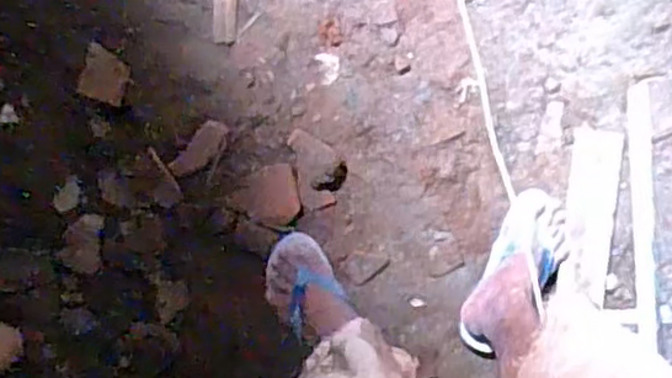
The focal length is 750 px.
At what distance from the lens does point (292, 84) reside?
3.451 ft

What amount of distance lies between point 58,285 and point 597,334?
731 millimetres

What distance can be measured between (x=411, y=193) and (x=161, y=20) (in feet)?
1.412

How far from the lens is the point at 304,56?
105.2 cm

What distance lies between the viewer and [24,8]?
97.4 centimetres

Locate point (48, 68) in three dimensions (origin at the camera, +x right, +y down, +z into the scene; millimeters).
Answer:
(-393, -165, 1001)

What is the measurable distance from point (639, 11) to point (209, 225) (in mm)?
690

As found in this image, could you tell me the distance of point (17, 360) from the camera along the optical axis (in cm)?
104.1

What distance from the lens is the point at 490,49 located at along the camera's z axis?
1.083m

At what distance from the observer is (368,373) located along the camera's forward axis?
2.025 feet

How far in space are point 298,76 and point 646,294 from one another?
576 mm

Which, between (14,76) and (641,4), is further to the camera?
(641,4)

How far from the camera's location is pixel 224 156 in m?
1.062

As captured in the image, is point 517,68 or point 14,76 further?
point 517,68

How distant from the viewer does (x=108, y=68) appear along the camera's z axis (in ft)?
3.330

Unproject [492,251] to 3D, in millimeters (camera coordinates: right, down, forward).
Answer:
(227, 91, 1109)

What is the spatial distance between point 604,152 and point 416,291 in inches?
13.45

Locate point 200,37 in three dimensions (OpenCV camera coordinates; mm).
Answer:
(-188, -210, 1026)

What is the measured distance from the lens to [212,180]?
3.501ft

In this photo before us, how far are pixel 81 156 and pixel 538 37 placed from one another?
67.2cm
